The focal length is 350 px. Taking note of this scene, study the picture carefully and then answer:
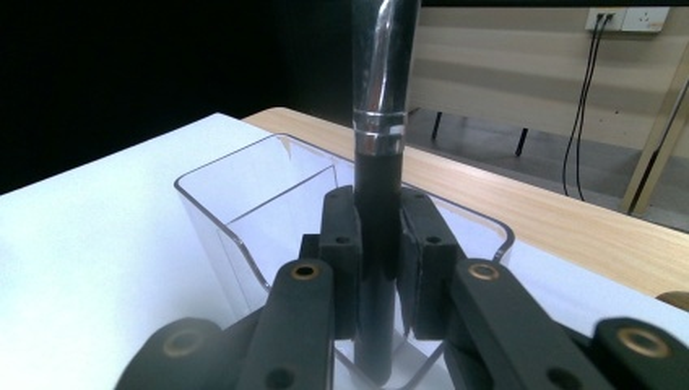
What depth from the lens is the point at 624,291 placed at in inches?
7.75

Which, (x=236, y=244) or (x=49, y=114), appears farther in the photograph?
(x=49, y=114)

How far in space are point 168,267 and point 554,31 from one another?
124.5cm

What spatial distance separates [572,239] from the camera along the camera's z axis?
26.4 cm

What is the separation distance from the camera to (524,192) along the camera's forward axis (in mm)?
318

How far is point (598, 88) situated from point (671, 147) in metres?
0.262

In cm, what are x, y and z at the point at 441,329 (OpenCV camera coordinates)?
(2.2, 3.0, 7.9)

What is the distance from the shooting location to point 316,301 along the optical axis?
61 mm

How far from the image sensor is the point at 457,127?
1.885 metres

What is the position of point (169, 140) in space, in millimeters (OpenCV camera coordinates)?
(-226, -69, 457)

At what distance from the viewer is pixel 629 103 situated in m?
1.032

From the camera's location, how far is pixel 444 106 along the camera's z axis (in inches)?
57.09

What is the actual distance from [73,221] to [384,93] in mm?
357

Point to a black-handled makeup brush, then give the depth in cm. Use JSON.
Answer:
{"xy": [377, 163], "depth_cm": 8.7}

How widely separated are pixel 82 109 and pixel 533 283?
77.2 centimetres

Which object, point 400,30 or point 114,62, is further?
point 114,62

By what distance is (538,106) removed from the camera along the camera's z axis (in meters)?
1.203

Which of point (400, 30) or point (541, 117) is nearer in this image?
point (400, 30)

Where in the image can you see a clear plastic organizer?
(236, 177)
